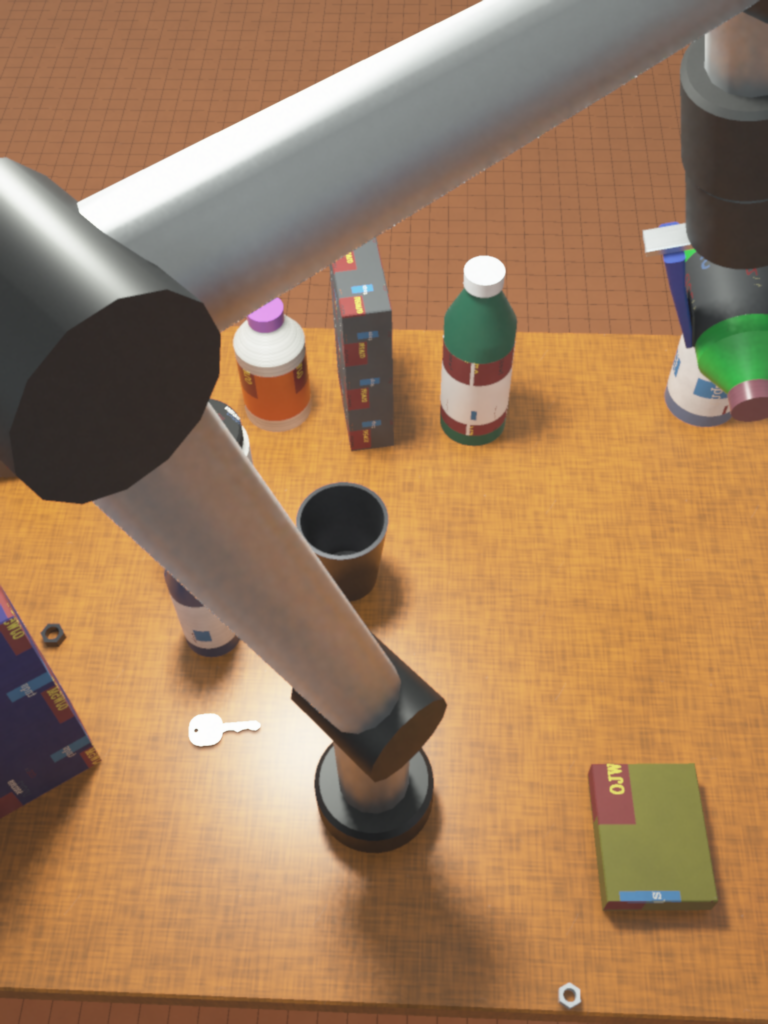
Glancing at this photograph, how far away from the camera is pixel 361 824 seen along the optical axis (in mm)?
731

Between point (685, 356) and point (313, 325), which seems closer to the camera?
point (685, 356)

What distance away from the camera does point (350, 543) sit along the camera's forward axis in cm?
88.0

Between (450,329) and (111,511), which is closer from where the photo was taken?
(111,511)

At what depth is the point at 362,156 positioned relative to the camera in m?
0.314

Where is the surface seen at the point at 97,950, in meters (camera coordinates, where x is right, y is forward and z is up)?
(-0.187, 0.722, -0.287)

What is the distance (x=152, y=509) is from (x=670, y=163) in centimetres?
195.9

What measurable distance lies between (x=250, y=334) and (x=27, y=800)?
0.390 m

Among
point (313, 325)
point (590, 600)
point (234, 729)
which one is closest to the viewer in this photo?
point (234, 729)

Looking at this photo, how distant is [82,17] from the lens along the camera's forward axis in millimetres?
2374

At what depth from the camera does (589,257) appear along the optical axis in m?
1.939

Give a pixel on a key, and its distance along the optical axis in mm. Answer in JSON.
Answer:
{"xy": [215, 729], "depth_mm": 803}

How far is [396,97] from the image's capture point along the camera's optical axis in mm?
324

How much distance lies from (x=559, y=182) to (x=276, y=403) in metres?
1.305

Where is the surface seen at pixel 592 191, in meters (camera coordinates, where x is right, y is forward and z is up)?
(0.384, 2.035, 0.591)

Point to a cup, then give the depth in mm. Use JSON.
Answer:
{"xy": [346, 532], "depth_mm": 870}

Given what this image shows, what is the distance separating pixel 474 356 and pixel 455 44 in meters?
0.516

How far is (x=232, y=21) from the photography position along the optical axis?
7.733 feet

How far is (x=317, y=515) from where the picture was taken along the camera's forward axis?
84.2 centimetres
